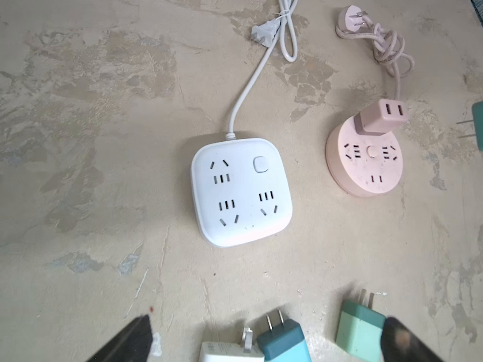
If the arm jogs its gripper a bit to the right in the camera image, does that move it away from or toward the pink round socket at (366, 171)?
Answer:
Toward.
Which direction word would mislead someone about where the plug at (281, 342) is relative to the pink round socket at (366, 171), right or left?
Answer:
Right.
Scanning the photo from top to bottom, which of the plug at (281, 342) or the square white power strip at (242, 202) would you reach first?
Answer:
The square white power strip.
